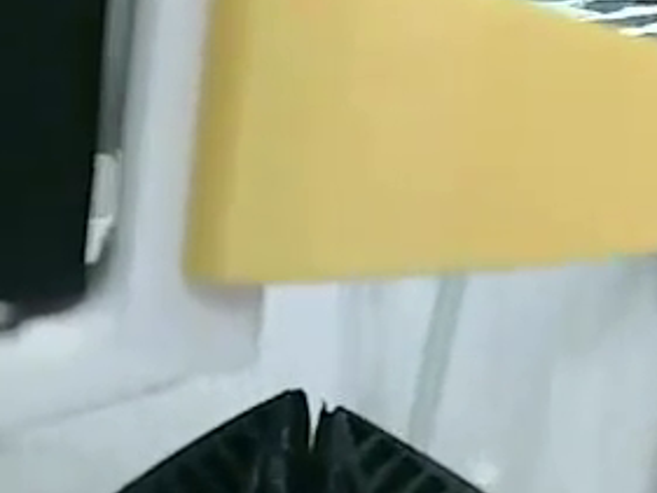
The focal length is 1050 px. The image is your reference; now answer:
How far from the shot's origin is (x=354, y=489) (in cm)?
11.7

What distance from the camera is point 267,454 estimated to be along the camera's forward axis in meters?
0.120

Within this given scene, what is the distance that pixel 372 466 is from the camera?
12.0 centimetres

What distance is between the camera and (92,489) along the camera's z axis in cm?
37.4

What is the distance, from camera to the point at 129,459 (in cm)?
39.0
